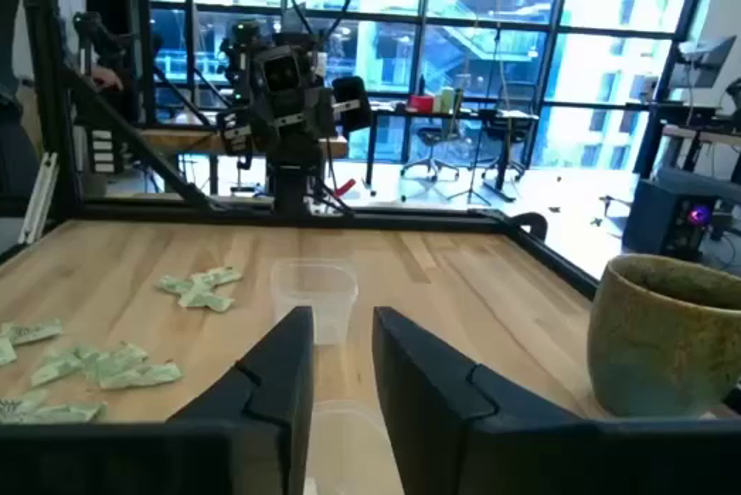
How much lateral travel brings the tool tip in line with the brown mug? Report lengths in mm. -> right by 230 millimetres
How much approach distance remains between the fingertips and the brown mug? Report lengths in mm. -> 171 millimetres
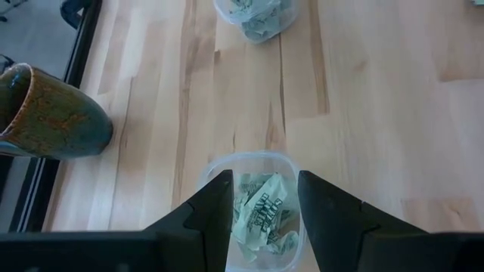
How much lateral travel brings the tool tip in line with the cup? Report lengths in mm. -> left by 216 millimetres
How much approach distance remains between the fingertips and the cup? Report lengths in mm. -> 156 millimetres
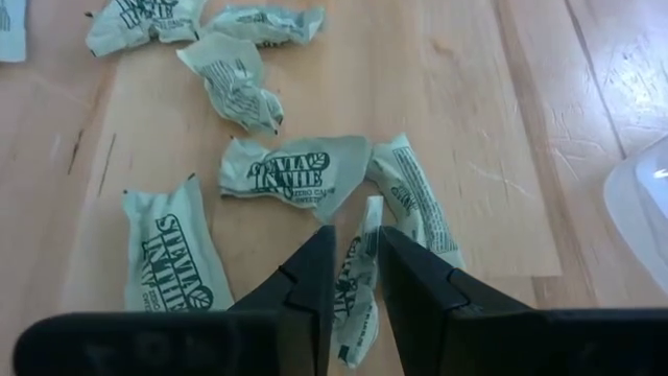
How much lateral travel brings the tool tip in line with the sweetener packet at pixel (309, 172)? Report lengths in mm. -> left by 18 millimetres
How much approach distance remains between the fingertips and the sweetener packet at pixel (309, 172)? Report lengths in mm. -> 17 millimetres
